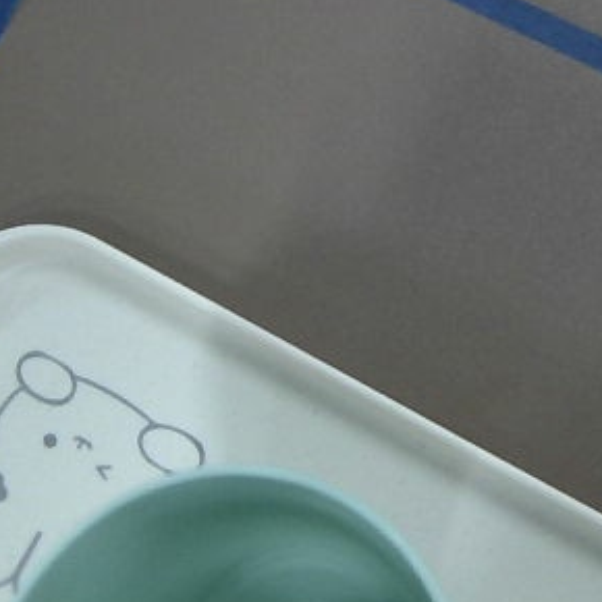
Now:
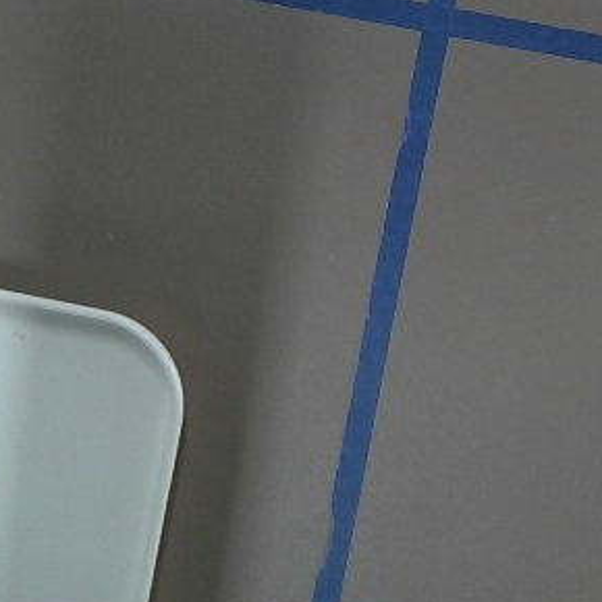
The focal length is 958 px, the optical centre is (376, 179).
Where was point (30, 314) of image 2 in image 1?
out of view
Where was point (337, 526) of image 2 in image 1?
out of view
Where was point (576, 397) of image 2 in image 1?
out of view
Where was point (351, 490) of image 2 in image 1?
out of view
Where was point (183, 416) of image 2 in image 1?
out of view
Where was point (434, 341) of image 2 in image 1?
out of view
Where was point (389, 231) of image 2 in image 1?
out of view
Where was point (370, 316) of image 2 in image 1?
out of view
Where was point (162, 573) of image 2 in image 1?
out of view
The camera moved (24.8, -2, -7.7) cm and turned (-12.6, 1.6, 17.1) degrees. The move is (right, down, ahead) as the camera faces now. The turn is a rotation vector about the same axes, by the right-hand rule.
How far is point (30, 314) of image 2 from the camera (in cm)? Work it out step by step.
Match in image 1: out of view, so can't triangulate
Estimated depth ≈ 34.7 cm
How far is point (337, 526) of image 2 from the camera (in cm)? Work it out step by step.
Match in image 1: out of view, so can't triangulate
Estimated depth ≈ 35.3 cm
